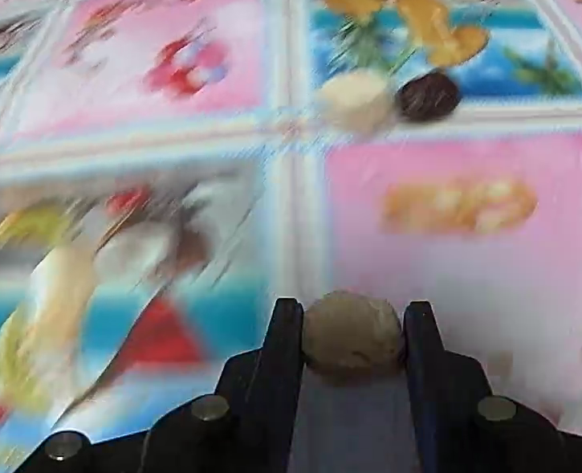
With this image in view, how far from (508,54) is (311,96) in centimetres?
9.5

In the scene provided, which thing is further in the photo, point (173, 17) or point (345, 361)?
point (173, 17)

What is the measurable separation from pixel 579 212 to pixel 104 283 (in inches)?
6.24

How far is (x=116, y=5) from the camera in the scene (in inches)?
9.82

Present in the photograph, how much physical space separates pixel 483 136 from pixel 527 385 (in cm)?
9.3

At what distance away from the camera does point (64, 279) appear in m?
0.15

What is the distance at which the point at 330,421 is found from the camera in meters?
0.12

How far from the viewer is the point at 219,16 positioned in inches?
9.00

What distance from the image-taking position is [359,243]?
150 millimetres

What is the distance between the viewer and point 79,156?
182mm

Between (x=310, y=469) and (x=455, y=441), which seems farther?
(x=310, y=469)

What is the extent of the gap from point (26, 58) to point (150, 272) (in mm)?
165

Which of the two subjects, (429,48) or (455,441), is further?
(429,48)

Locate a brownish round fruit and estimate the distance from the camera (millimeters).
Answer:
(352, 344), 121 millimeters

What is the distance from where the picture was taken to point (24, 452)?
0.12 meters

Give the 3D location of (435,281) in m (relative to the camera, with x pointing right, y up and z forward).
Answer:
(0.042, -0.014, 0.140)

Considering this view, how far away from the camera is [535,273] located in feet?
0.45

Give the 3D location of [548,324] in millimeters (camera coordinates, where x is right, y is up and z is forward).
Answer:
(74, -27, 128)
